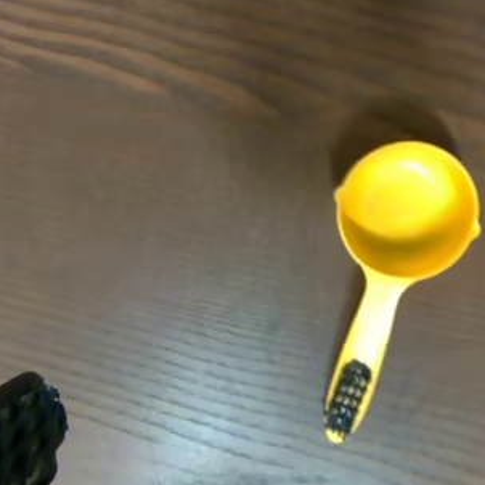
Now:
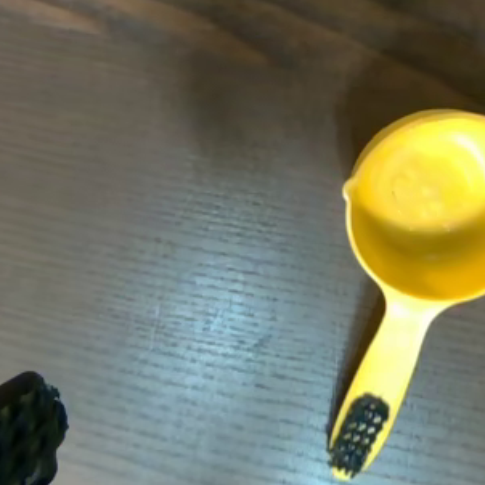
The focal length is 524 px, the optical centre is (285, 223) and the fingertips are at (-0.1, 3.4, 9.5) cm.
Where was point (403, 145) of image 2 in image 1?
[376, 168]
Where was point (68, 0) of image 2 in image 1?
[146, 72]
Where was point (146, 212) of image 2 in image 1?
[189, 221]
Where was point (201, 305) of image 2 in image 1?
[226, 294]
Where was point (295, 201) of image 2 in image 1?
[298, 213]
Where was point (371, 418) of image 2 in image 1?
[358, 382]
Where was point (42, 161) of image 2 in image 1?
[115, 182]
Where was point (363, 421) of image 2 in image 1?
[352, 385]
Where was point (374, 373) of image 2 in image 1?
[359, 342]
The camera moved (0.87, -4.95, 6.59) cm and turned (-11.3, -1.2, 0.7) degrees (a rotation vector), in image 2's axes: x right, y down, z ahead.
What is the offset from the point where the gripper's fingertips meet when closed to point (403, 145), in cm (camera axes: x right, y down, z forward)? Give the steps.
In image 1: (376, 168)
Lens distortion: small
Corrected for the turn = (376, 168) rotated by (11.3, 1.2, -0.7) degrees = (390, 58)
Disparity in y = 58 - 145 = -87 px
Pixels from centre = 58 - 223 = -165 px
Depth = (focal length × move down - pixels from centre × move ahead) / disparity = (524 × (-4.95) - (-165) × 6.59) / (-87) = (-2593.8 - (-1087.35)) / (-87) = -1506.45 / (-87) = 17.3 cm
Right of the camera = (x - centre x) × depth / focal length = (403 - 285) × 17.3 / 524 = 3.9 cm
Down from the camera = (y - centre y) × depth / focal length = (145 - 223) × 17.3 / 524 = -2.6 cm
From the fingertips = (right, down, depth) - fingertips = (3.9, -2.6, 17.3) - (-0.1, 3.4, 9.5) = (4.0, -6.0, 7.8) cm
Between the fingers? no
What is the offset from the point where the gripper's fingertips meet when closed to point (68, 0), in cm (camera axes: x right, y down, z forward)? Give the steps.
In image 1: (146, 72)
Lens distortion: small
Corrected for the turn = (146, 72) rotated by (11.3, 1.2, -0.7) degrees = (144, -45)
Disparity in x = 144 - 68 = 76 px
Pixels from centre = 144 - 285 = -141 px
Depth = (focal length × move right - pixels from centre × move ahead) / disparity = (524 × 0.87 - (-141) × 6.59) / 76 = (455.88 - (-929.19)) / 76 = 1385.07 / 76 = 18.2 cm
Right of the camera = (x - centre x) × depth / focal length = (68 - 285) × 18.2 / 524 = -7.5 cm
Down from the camera = (y - centre y) × depth / focal length = (0 - 223) × 18.2 / 524 = -7.7 cm
From the fingertips = (right, down, depth) - fingertips = (-7.5, -7.7, 18.2) - (-0.1, 3.4, 9.5) = (-7.4, -11.1, 8.7) cm
Between the fingers? no
